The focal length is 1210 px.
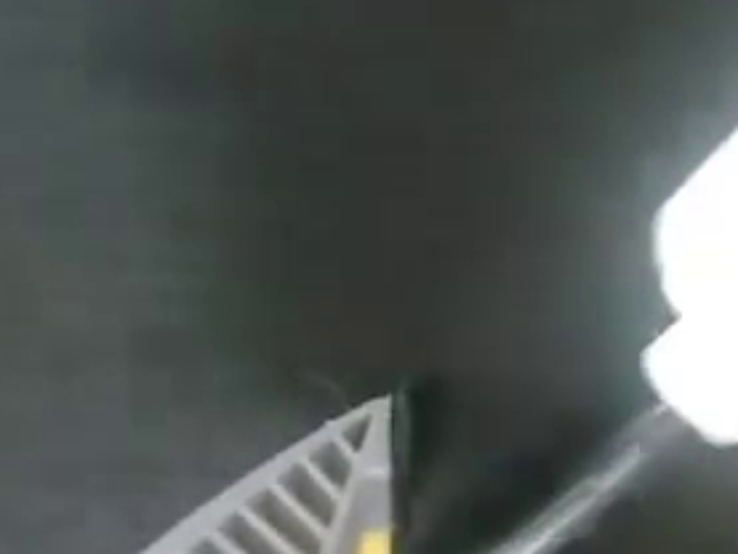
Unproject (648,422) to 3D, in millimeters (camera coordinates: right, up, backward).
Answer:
(30, -16, -127)

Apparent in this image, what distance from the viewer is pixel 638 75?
0.384ft

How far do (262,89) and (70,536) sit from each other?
0.055 meters

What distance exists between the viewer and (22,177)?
128 millimetres

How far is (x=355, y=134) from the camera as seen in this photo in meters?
0.122

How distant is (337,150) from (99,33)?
2.5 cm

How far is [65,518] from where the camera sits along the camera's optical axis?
5.46 inches

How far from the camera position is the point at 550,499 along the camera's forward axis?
0.431 feet

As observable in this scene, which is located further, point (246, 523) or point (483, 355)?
point (483, 355)

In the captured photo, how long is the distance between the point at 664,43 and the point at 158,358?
0.062 m

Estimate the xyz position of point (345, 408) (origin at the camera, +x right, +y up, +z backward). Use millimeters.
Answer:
(-2, -14, -131)

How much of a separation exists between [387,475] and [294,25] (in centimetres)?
4.4

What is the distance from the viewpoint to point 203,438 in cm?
13.4

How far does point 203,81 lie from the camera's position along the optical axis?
122 mm

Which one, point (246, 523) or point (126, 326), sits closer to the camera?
point (246, 523)

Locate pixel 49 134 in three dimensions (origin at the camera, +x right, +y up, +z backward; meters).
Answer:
(-0.032, 0.014, -0.126)

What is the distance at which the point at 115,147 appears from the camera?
0.126 meters

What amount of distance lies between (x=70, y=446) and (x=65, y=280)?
0.019 m

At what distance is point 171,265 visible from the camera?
0.129 meters
